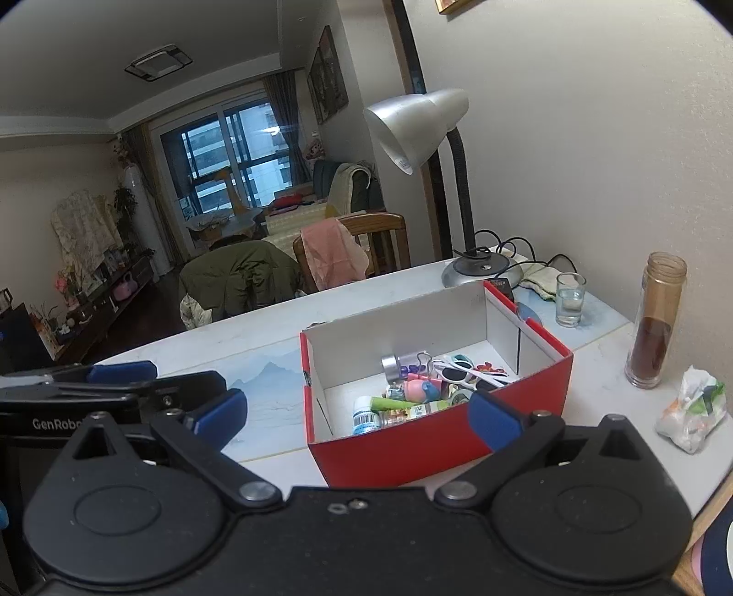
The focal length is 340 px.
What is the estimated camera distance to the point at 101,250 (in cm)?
316.3

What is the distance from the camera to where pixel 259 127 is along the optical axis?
434.4 centimetres

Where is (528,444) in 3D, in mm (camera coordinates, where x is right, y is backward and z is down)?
(41, -71, 32)

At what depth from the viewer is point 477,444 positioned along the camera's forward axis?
1.072 feet

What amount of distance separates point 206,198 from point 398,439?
17.187 feet

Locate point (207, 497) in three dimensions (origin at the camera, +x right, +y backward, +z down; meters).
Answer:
(-0.027, -0.051, 0.033)

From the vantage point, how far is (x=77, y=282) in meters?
2.659

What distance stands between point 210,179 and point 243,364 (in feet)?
15.889

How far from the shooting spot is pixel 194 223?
3270 millimetres

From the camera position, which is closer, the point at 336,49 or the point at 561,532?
the point at 561,532

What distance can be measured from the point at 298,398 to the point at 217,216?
130.10 inches

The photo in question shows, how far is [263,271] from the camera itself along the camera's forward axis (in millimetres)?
1395

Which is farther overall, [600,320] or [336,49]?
[336,49]

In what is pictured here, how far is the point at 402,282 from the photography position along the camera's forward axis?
788mm

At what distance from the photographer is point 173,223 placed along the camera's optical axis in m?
4.456

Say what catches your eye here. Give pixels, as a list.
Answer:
- crumpled wrapper (694,408)

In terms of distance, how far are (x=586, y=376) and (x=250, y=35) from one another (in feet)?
13.602

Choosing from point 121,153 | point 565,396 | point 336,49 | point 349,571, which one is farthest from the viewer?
point 121,153
